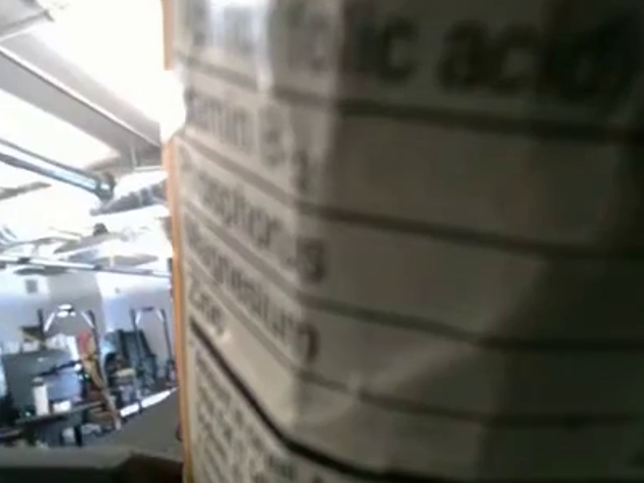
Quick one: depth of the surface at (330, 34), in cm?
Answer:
4.3 cm
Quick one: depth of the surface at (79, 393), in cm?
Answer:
410.0 cm
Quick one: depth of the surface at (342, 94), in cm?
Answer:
4.4 cm
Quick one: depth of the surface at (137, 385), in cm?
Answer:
466.2 cm
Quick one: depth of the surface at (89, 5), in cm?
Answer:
276.0 cm
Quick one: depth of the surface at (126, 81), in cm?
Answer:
350.4 cm
